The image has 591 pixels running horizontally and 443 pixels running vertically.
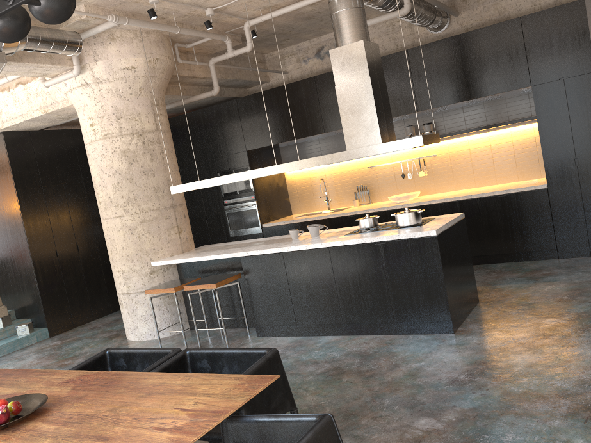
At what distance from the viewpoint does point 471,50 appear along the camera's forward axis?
716cm

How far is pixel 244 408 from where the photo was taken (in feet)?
9.42

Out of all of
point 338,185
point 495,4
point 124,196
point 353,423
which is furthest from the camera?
point 338,185

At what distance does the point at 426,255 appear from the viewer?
16.6ft

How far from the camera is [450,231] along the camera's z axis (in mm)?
5334

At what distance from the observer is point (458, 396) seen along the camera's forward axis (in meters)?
3.80

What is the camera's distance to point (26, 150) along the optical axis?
8316 mm

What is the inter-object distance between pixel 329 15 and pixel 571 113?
3552mm

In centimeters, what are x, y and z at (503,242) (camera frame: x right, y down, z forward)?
(271, 28, 737)

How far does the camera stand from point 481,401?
145 inches

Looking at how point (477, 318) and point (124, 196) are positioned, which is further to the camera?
point (124, 196)

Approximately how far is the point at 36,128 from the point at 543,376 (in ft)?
24.5

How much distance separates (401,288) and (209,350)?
2357 mm

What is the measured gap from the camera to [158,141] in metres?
7.02

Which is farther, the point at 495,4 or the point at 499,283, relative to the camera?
the point at 495,4

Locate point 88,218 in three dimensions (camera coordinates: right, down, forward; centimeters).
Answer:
(-329, -5, 909)

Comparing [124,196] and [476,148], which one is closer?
[124,196]

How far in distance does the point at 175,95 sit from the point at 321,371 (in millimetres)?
5371

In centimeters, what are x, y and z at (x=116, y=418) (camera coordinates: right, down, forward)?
(-79, 87, 253)

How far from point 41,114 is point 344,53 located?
13.8ft

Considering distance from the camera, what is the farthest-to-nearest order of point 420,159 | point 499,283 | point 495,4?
1. point 420,159
2. point 495,4
3. point 499,283

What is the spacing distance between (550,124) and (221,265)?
4.32 meters

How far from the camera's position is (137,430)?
2.35 meters
